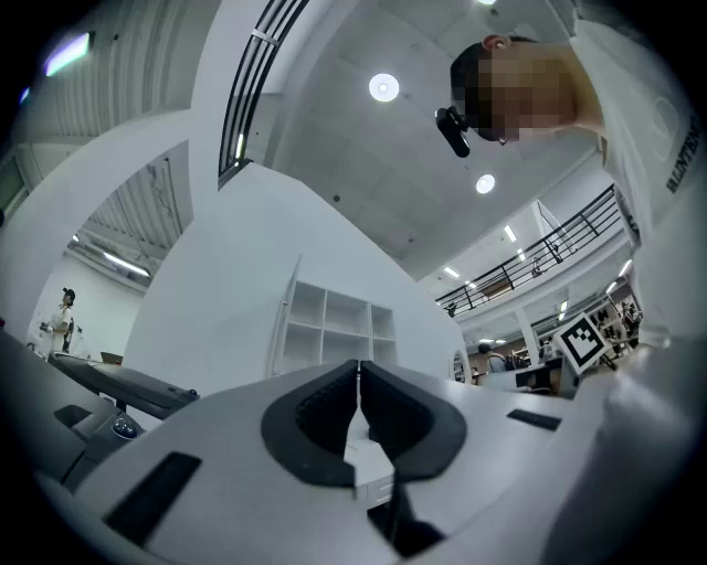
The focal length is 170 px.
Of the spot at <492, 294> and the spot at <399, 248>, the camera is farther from the spot at <399, 248>.
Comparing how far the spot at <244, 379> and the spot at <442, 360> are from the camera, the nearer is the spot at <244, 379>.
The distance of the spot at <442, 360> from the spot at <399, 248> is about 490 cm.
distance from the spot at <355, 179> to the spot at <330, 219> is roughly 322 cm
